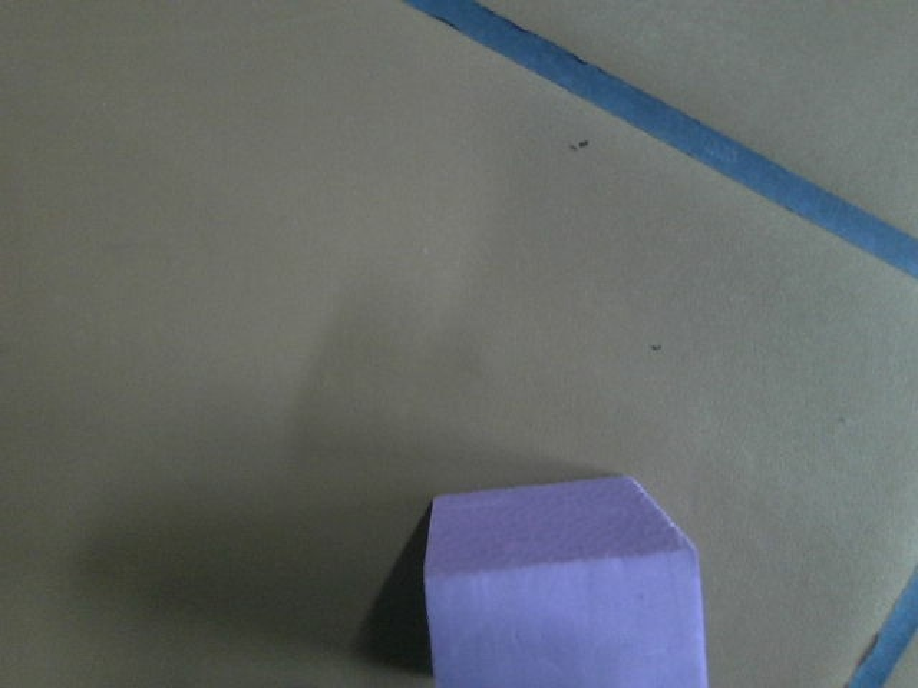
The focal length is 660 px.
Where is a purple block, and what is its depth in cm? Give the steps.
Pixel: (560, 586)
Edges: (425, 582), (699, 582)
Apparent span = 699 − 425 = 274 px
Actual span ≈ 5.9 cm
Distance = focal length × actual span / apparent span = 660 × 5.9 / 274 = 14.2 cm
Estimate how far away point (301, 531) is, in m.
0.205
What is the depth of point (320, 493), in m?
0.205
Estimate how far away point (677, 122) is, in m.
0.197
